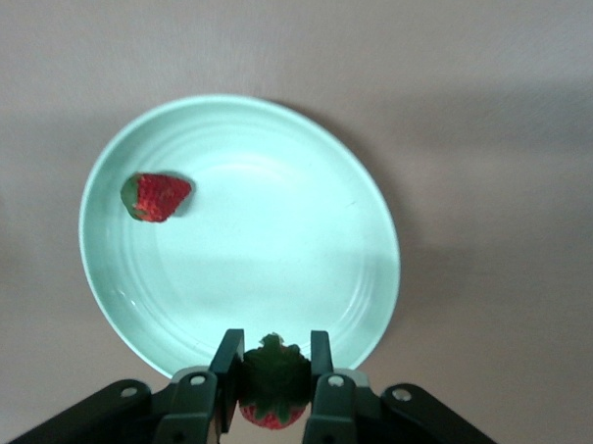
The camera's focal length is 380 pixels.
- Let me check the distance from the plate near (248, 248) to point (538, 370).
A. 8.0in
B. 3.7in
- A
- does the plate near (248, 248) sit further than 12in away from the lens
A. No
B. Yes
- A
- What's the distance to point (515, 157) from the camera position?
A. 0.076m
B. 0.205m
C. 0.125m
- B
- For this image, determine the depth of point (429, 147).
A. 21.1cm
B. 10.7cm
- A
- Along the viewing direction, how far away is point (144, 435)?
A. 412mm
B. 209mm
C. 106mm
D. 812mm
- C
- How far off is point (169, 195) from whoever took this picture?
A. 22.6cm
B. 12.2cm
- A
